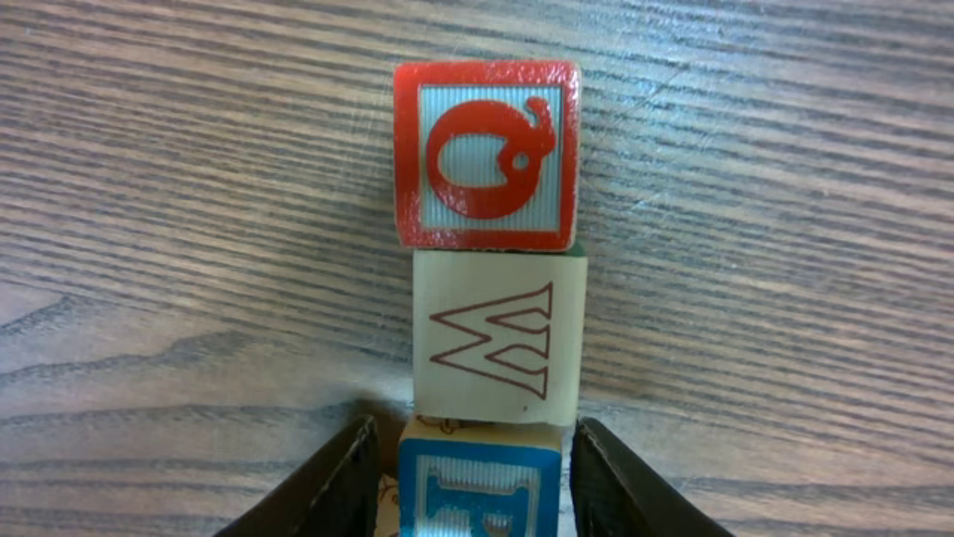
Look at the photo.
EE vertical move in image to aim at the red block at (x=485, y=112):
Up
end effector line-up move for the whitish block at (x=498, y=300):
Right by 5 mm, up by 32 mm
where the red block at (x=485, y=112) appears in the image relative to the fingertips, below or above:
Above
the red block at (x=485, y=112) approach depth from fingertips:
8 mm
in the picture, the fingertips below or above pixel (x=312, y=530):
Above
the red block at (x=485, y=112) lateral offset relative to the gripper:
Right by 2 mm
